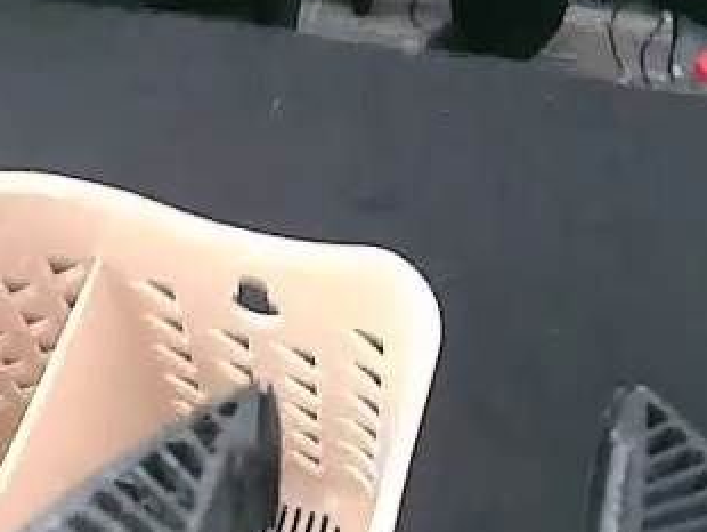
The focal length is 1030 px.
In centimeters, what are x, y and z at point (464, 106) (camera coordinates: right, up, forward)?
(4.2, 6.0, 38.8)

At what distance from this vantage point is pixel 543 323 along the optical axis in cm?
34.8

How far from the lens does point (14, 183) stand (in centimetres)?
22.4

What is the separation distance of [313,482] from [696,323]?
13.8 centimetres

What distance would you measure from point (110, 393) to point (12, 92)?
0.18 m

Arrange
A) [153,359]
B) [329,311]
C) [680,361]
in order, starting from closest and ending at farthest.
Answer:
[329,311] < [153,359] < [680,361]

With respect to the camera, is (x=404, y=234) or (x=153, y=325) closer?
(x=153, y=325)

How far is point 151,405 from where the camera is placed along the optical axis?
0.914 feet

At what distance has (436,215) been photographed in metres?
0.37

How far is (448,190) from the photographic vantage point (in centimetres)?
37.2

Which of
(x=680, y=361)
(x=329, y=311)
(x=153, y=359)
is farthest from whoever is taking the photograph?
(x=680, y=361)

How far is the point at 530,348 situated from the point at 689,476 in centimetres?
23.5

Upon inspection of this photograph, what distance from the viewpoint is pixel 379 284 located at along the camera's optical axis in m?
0.21

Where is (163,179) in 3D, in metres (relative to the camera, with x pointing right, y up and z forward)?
(-0.070, 0.032, 0.378)

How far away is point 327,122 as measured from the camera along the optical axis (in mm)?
387

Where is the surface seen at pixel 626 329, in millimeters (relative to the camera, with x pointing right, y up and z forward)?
(91, -21, 346)

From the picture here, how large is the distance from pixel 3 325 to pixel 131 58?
0.524ft

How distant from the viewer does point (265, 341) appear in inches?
9.76

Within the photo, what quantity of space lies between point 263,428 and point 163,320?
0.439 feet

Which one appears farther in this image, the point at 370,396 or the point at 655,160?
the point at 655,160

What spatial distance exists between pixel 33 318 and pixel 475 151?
0.577 ft

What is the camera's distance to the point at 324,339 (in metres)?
0.24
